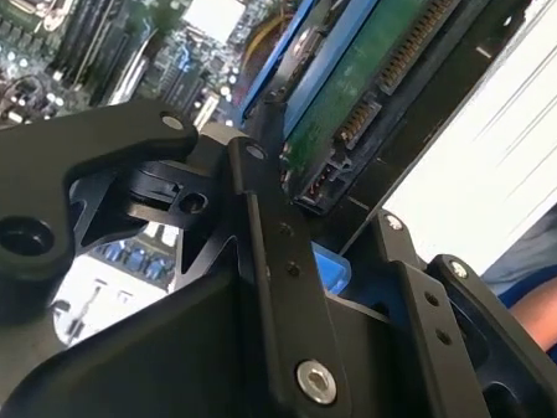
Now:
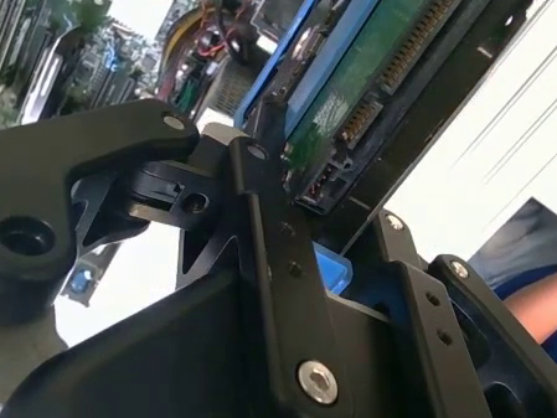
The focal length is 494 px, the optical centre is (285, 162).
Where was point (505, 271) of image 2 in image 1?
[525, 267]
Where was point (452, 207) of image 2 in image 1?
[490, 203]
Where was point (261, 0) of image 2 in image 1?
hidden
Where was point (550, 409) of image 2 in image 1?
on the gripper
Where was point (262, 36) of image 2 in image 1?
hidden
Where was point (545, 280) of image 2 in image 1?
out of view
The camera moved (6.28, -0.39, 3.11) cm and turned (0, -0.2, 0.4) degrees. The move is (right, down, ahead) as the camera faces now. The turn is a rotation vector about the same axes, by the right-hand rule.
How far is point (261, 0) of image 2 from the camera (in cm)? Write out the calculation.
Match in image 1: hidden, so can't triangulate
Estimated depth ≈ 32.0 cm
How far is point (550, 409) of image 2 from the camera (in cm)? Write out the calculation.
Match in image 1: it moves with the camera, so can't triangulate
Estimated depth ≈ 8.9 cm
